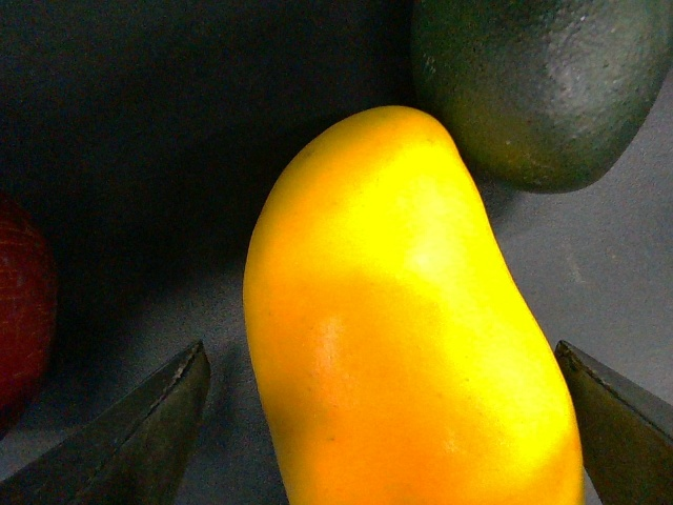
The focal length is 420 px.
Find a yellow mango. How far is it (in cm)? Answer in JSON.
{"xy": [400, 337], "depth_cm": 7.2}
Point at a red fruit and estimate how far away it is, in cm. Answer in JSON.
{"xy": [21, 305], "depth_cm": 8.6}
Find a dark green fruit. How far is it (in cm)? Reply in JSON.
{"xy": [536, 85], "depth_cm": 8.2}
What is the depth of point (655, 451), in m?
0.072
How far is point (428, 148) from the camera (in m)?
0.082
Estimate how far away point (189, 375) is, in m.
0.087
